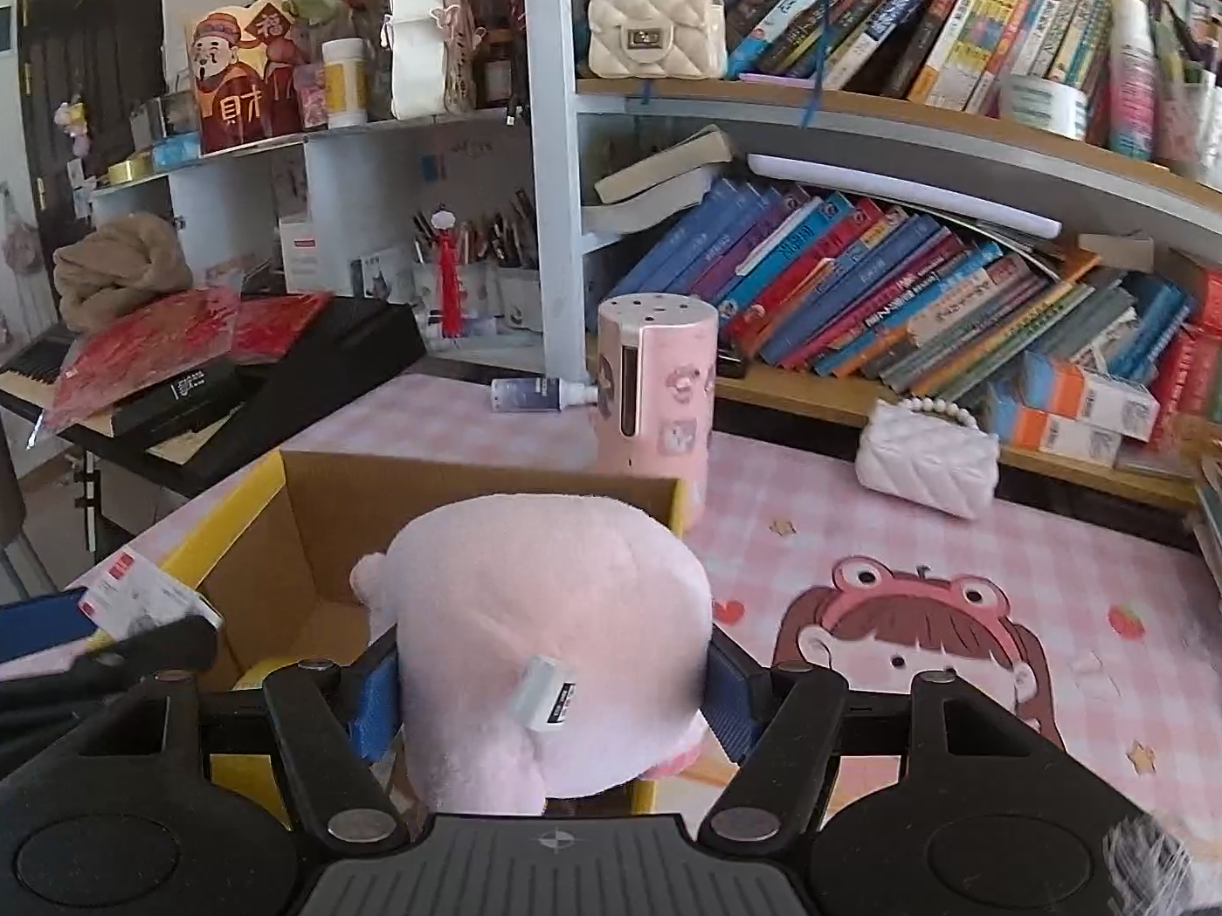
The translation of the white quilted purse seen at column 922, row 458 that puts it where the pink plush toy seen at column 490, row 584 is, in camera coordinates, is 30.4 centimeters to the left, 3.7 centimeters down and 34.7 centimeters back.
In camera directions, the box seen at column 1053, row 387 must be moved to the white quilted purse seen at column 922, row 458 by 15.5 centimeters to the left, 6.6 centimeters down and 0.5 centimeters forward.
